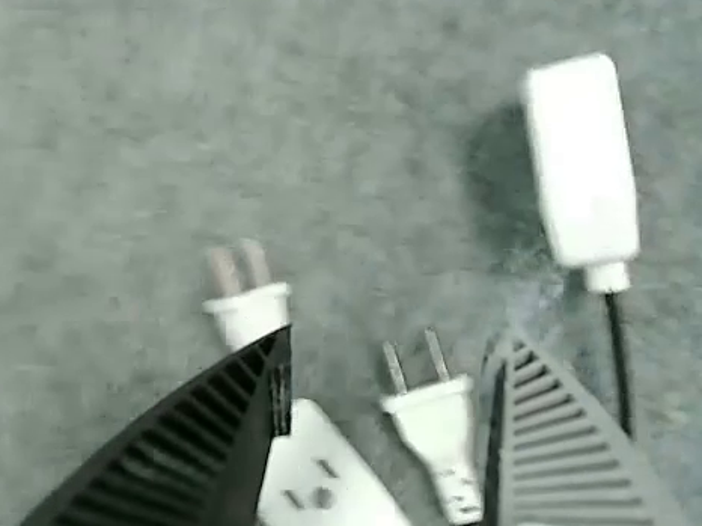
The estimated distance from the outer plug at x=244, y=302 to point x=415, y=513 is 78 millimetres.
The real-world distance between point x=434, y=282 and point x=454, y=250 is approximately 11 millimetres.
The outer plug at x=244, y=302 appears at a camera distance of 204 millimetres.
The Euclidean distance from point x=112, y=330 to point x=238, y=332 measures 54 millimetres.
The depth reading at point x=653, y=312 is 181 millimetres.
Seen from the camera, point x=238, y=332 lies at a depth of 206 millimetres.
